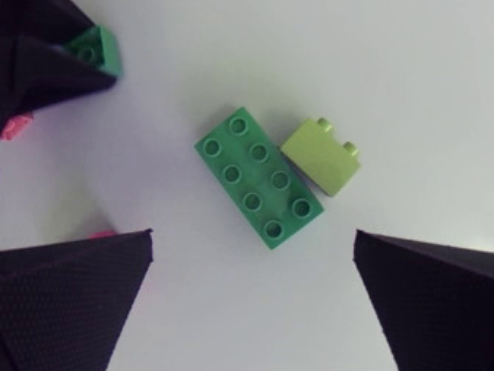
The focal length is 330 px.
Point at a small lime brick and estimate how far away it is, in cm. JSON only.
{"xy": [323, 152], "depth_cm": 13.8}
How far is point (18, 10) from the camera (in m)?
0.14
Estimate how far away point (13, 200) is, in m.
0.20
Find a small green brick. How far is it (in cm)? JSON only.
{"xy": [95, 47], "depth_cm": 17.7}
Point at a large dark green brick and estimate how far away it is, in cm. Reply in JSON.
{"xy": [257, 180], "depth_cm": 15.3}
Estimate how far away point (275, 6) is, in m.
0.18
